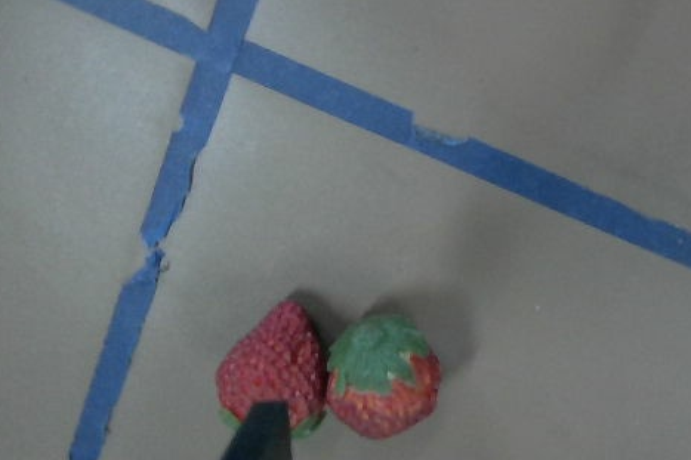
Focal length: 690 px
the green leafy cap near <375, 348> target offset from the jaw tips (meters) = 0.03 to the left, 0.01 up, 0.02 forward
